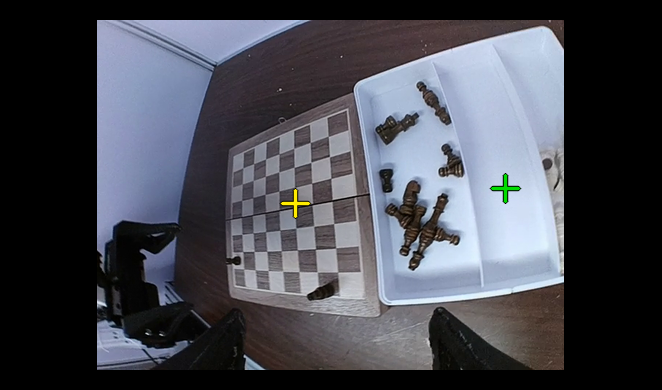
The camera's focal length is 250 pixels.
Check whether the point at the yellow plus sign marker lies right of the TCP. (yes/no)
no
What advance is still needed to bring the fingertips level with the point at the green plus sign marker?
5.6 inches
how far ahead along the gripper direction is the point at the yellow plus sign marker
9.6 inches
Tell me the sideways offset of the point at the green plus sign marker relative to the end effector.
7.1 inches right
